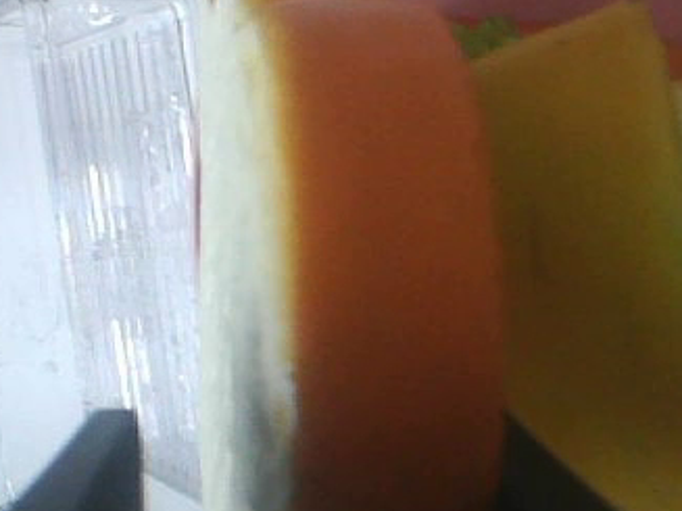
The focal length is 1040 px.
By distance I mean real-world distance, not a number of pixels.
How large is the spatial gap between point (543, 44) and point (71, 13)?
0.183m

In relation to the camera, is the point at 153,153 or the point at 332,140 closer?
the point at 332,140

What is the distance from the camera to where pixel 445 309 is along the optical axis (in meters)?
0.092

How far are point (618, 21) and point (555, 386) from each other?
0.172 feet

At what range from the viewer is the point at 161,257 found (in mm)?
352

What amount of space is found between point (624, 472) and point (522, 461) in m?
0.052

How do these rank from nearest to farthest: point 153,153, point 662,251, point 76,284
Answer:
point 662,251
point 153,153
point 76,284

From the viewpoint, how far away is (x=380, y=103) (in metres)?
0.094

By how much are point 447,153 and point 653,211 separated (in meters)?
0.060

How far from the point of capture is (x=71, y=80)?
0.393 m

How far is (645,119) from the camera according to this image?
0.472 feet

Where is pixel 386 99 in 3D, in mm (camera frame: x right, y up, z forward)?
(4, 14, 95)

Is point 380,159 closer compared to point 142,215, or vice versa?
point 380,159

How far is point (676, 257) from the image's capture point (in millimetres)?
144

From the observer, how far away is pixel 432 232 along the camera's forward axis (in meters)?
0.092

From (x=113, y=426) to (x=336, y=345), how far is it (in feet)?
0.106

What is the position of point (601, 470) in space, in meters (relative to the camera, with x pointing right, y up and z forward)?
(0.036, -0.030, 0.150)

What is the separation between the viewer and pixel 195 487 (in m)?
0.361

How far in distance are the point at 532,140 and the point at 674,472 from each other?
0.049 m

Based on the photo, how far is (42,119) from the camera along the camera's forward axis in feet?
1.380

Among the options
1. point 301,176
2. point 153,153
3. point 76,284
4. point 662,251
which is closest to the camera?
point 301,176

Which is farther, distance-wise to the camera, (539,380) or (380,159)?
(539,380)

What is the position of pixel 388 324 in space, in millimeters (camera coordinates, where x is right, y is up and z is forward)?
(4, -6, 91)
